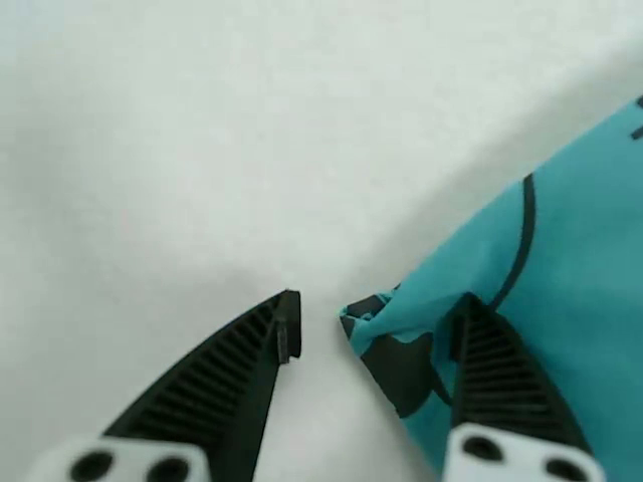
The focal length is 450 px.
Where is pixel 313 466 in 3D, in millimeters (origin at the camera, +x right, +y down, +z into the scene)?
(-2, 73, 148)

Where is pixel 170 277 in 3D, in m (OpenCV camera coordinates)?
(-0.050, 0.012, 0.151)

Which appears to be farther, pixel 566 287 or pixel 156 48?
pixel 156 48

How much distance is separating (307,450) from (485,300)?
0.076 metres

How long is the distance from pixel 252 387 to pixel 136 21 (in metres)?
0.121

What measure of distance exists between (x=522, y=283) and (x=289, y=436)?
8.7cm

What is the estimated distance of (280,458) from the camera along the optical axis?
0.149 metres

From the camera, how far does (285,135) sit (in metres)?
0.141

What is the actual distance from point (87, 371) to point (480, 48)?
0.537 ft

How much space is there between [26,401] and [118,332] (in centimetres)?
4.6

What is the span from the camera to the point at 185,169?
0.147m

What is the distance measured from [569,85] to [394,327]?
0.084 metres

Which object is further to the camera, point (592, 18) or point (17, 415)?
point (17, 415)

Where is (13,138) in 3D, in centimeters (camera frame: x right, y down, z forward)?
(-10.5, -3.5, 15.6)

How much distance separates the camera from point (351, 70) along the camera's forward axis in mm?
137

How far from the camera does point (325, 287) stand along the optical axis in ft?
0.468

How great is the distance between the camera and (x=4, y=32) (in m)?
0.153

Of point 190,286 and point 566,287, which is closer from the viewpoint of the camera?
point 566,287

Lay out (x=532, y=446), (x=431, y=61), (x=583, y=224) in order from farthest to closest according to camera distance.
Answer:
(x=431, y=61) → (x=583, y=224) → (x=532, y=446)

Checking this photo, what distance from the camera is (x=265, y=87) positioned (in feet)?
0.462

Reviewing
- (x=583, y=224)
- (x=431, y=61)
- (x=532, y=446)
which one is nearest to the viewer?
(x=532, y=446)

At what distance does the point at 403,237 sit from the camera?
0.138m

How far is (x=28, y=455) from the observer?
164 millimetres
